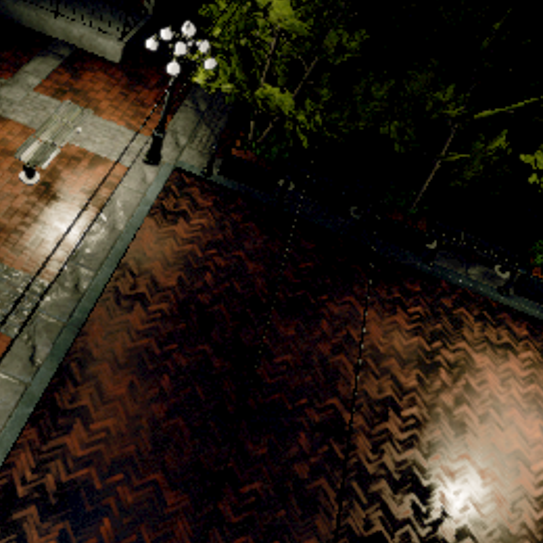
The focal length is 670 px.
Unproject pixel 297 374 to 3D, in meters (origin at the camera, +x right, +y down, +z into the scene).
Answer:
(0.42, 1.73, 12.92)

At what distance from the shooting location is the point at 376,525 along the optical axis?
38.1 feet

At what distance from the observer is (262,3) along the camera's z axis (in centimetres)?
1181

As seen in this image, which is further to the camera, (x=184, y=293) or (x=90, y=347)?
(x=184, y=293)

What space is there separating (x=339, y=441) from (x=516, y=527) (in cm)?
318

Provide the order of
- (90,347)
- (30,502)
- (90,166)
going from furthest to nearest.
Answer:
(90,166) > (90,347) > (30,502)

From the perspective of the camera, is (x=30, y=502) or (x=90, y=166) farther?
(x=90, y=166)

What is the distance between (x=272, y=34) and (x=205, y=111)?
3.85m

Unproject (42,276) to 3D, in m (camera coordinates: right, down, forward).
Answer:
(-4.21, 0.01, 12.24)

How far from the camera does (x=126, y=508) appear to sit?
10.5 m

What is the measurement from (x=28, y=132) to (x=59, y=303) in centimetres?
475

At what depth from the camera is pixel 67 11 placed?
17.2 meters

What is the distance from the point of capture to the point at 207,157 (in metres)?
15.8

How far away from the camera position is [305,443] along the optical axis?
476 inches

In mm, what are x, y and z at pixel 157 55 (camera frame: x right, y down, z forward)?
(-3282, -6223, 18108)

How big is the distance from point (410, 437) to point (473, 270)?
197 inches

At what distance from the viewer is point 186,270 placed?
1362cm

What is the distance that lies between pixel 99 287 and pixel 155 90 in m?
6.75

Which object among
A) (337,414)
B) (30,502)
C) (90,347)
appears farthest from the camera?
(337,414)

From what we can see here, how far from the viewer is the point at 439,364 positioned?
560 inches

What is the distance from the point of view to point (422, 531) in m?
11.8

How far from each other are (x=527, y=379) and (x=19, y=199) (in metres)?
11.0

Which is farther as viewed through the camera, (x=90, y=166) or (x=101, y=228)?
(x=90, y=166)
